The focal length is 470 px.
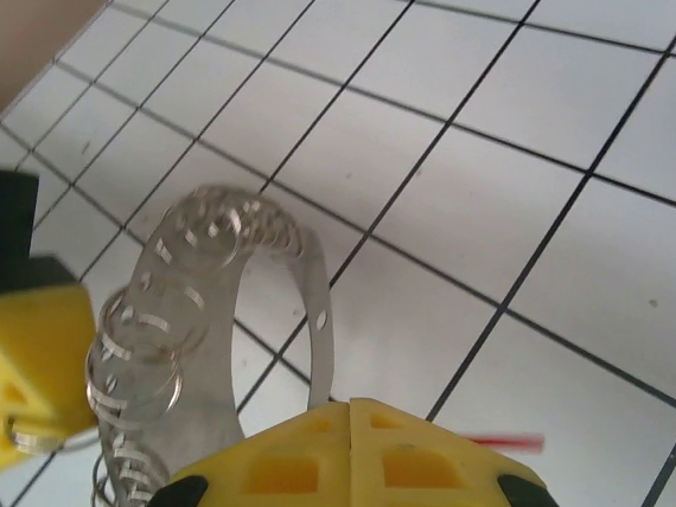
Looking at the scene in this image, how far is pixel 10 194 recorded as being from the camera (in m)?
0.16

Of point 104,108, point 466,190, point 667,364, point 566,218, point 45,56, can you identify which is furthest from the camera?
point 45,56

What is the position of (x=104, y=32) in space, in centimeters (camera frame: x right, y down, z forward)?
(-28.1, -26.7, 56.0)

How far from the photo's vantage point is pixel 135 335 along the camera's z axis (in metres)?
0.12

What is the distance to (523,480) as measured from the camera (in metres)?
0.06

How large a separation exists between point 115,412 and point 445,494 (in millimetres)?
92

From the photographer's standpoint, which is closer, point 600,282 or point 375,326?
point 600,282

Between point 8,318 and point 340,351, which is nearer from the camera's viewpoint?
point 8,318

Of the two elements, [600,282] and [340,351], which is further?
[340,351]

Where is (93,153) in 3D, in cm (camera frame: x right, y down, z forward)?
(-24.3, -10.0, 46.4)

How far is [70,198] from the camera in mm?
446

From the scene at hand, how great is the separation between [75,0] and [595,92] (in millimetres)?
629

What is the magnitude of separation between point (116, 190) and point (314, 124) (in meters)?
0.20

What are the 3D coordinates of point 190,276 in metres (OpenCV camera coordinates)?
(-0.044, 0.007, 0.138)

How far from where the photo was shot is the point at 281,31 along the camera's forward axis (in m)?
0.44

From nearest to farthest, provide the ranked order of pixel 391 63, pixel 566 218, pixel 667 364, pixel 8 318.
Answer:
pixel 8 318 → pixel 667 364 → pixel 566 218 → pixel 391 63

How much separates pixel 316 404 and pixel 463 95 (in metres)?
0.24

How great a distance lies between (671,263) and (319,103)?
269 mm

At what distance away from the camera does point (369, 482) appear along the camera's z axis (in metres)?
0.06

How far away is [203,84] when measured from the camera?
1.475 ft

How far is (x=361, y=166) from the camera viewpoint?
34.2 centimetres

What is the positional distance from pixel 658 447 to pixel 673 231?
0.372 ft

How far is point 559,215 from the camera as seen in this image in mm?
277
